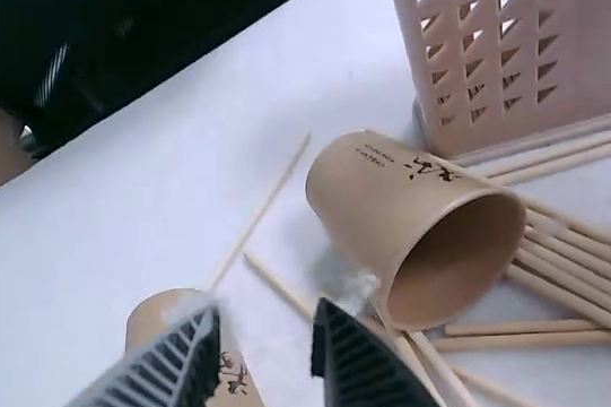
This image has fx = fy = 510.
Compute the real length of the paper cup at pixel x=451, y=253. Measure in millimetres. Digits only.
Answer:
97
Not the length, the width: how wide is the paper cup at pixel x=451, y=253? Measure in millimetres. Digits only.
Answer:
63
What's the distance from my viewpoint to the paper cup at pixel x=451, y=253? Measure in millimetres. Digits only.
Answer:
238
